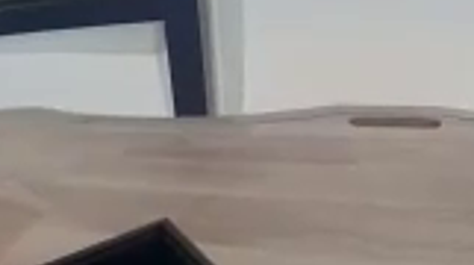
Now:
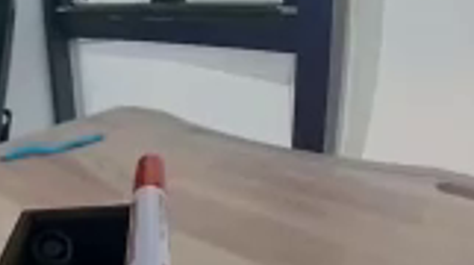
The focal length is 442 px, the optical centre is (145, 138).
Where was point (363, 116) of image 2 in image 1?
[237, 70]
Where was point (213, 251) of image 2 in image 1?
hidden
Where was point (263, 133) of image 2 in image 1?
[148, 108]
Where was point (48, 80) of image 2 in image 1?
out of view
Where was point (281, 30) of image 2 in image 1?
out of view
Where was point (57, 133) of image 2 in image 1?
out of view
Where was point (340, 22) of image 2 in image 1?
out of view
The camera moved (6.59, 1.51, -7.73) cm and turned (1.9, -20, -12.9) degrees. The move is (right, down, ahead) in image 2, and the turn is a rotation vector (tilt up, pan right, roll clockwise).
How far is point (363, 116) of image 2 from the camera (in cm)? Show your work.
In image 1: (237, 70)
Lens distortion: too large to triangulate
Depth by eye ≈ 91.8 cm
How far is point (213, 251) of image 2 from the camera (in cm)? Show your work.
In image 1: hidden, so can't triangulate
Depth by eye ≈ 42.0 cm
